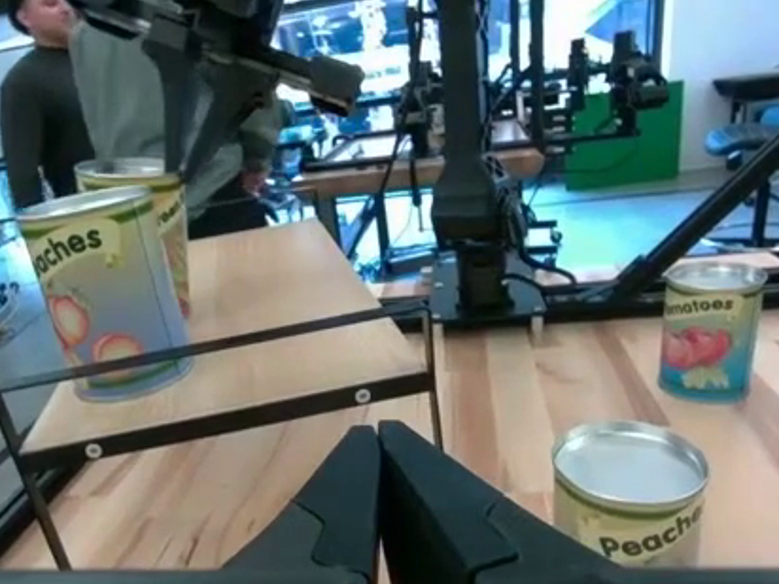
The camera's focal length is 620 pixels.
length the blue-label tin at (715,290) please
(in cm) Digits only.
10.9
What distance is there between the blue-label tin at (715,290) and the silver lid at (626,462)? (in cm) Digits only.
23.9
